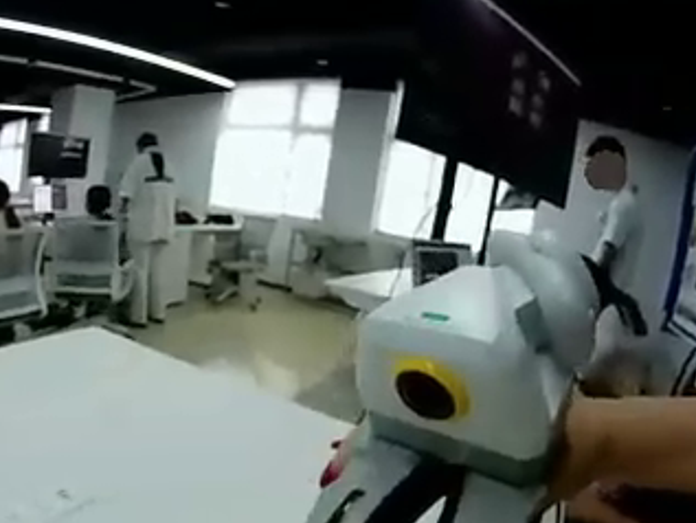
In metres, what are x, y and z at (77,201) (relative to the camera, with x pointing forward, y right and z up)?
(3.467, -2.256, 0.613)

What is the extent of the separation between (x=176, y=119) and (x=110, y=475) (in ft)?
20.99

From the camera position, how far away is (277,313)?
15.485ft

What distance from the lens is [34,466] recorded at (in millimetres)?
502

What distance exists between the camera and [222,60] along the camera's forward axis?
5043mm

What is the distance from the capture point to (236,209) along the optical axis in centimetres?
577.6

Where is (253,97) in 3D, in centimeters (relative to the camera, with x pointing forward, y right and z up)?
(573.3, -117.7, 217.1)

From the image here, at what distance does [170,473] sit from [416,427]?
21.46 inches

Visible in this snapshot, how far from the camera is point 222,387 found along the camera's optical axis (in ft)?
2.96

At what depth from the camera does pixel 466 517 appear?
0.15 metres

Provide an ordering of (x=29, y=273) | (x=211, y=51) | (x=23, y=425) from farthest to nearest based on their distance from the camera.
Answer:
(x=211, y=51), (x=29, y=273), (x=23, y=425)

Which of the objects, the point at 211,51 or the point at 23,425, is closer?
the point at 23,425

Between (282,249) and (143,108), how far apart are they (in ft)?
10.92

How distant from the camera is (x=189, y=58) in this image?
5.00m

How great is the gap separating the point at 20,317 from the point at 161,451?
90.45 inches

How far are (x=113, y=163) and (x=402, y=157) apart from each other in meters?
4.42

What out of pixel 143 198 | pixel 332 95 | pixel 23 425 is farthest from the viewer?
pixel 332 95

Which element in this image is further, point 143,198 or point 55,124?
point 55,124

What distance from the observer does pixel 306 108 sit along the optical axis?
18.029 feet

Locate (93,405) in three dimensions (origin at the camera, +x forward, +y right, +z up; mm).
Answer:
(720, -462, -243)

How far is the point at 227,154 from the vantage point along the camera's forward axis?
5.84m

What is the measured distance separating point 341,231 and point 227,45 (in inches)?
100.03

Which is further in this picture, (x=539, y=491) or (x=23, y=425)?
(x=23, y=425)
